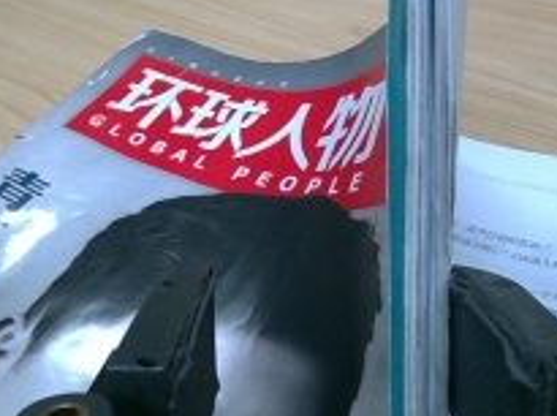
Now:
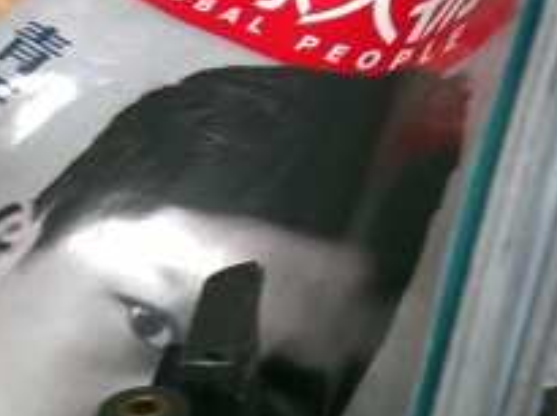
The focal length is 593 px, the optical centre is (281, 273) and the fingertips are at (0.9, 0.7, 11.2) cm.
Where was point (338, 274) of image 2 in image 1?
[283, 368]
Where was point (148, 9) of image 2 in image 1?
[112, 154]
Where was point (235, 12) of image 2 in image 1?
[182, 152]
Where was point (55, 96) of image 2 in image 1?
[38, 228]
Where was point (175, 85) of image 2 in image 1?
[137, 214]
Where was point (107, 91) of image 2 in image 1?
[81, 221]
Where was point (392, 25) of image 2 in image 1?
[304, 154]
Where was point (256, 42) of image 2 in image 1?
[201, 175]
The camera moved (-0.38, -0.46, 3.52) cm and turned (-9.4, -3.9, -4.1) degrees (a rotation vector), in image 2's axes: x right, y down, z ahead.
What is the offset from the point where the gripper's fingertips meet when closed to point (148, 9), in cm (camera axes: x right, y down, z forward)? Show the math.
Same point in image 1: (112, 154)
Lens distortion: small
Without the rotation = (112, 154) rotated by (9.4, 3.9, 4.1) degrees = (160, 40)
Disparity in y = 40 - 9 = 31 px
Pixels from centre = 40 - 273 = -233 px
Depth = (focal length * move down - pixels from centre * move ahead) / disparity = (593 * (-0.46) - (-233) * 3.52) / 31 = (-272.78 - (-820.16)) / 31 = 547.38 / 31 = 17.7 cm
Right of the camera = (x - centre x) * depth / focal length = (148 - 281) * 17.7 / 593 = -4.0 cm
Down from the camera = (y - centre y) * depth / focal length = (9 - 273) * 17.7 / 593 = -7.9 cm
Offset = (right, down, depth) - fingertips = (-4.0, -7.9, 17.7) - (0.9, 0.7, 11.2) = (-4.9, -8.6, 6.5) cm
Between the fingers? no
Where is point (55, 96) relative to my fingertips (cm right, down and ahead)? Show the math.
Same point in image 1: (38, 228)
Lens distortion: small
Without the rotation = (38, 228) rotated by (9.4, 3.9, 4.1) degrees = (85, 114)
Disparity in x = 85 - 55 = 30 px
Pixels from centre = 85 - 281 = -196 px
Depth = (focal length * move right - pixels from centre * move ahead) / disparity = (593 * (-0.38) - (-196) * 3.52) / 30 = (-225.34 - (-689.92)) / 30 = 464.58 / 30 = 15.5 cm
Right of the camera = (x - centre x) * depth / focal length = (55 - 281) * 15.5 / 593 = -5.9 cm
Down from the camera = (y - centre y) * depth / focal length = (96 - 273) * 15.5 / 593 = -4.6 cm
Offset = (right, down, depth) - fingertips = (-5.9, -4.6, 15.5) - (0.9, 0.7, 11.2) = (-6.8, -5.3, 4.3) cm
Between the fingers? no
